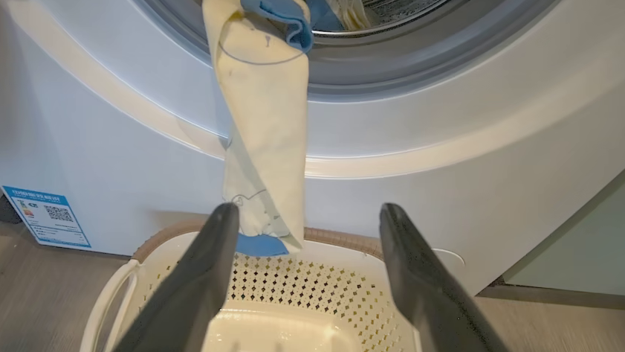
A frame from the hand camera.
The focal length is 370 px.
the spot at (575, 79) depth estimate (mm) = 262
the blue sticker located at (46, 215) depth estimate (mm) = 416
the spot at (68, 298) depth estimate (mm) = 461
